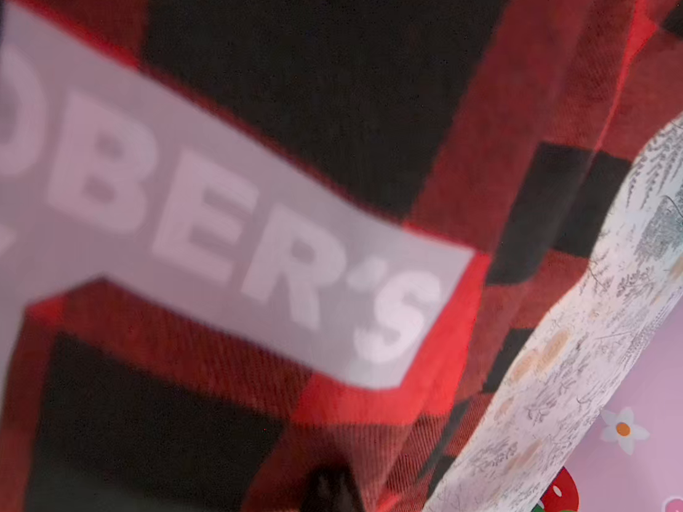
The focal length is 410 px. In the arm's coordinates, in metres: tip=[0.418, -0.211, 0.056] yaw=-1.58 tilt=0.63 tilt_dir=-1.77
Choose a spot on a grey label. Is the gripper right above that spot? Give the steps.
Grey label: pixel (122, 189)
Where the gripper would land: (241, 357)
Offset right in the picture ≈ -0.022 m
Offset up in the picture ≈ 0.067 m
Picture right, in the arm's axes = (cos(yaw), sin(yaw)) = (cos(-1.58), sin(-1.58)) = (-0.009, -1.000)
Picture up, in the arm's axes = (-sin(yaw), cos(yaw)) = (1.000, -0.009)
Move = offset right × picture right + offset up × picture up = -0.022 × (-0.009, -1.000) + 0.067 × (1.000, -0.009) = (0.067, 0.021) m
Goal = tip + move = (0.418, -0.211) + (0.067, 0.021) = (0.485, -0.190) m
Length of the move = √(0.067² + 0.021²) = 0.070 m
Lined up (within 0.02 m)? 0.070 ≥ 0.02, so no
